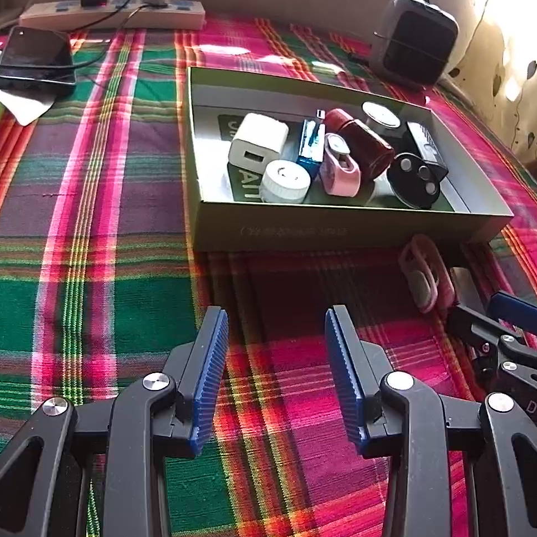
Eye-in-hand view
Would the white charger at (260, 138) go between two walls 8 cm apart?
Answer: Yes
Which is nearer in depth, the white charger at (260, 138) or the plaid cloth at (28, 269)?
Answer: The plaid cloth
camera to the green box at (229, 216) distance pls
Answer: 15.4 cm
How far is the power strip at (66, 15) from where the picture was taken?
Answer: 31.1 cm
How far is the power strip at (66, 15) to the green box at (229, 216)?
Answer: 38.6 cm
